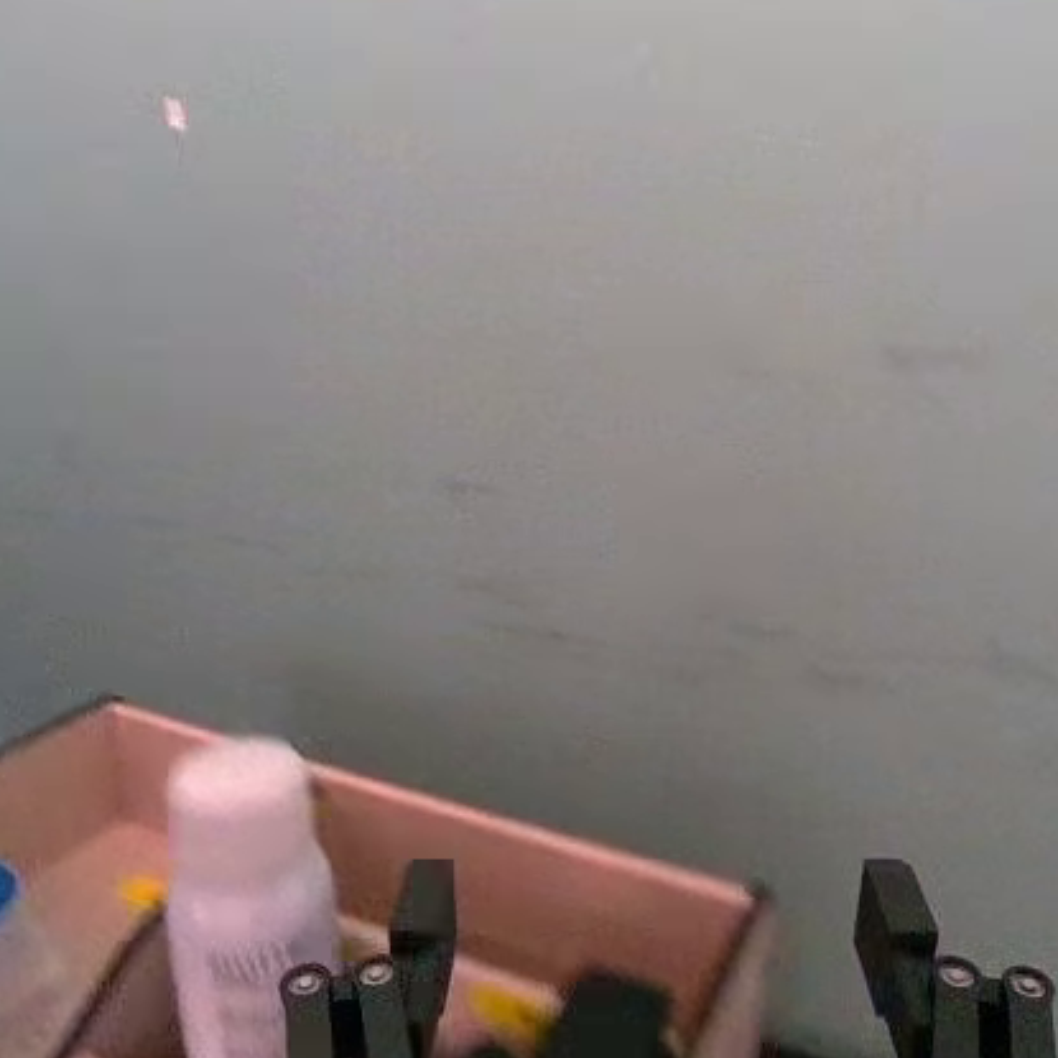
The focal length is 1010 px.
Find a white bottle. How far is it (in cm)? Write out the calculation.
Location: (251, 885)
Opposite edges: (168, 943), (338, 926)
Apparent size = √((338 - 168)² + (943 - 926)²) = 171 px
Physical size ≈ 4.3 cm
Depth = focal length · physical size / apparent size = 1010 · 4.3 / 171 = 25.4 cm
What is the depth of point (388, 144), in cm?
37.1
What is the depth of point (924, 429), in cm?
33.1
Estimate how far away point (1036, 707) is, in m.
0.347
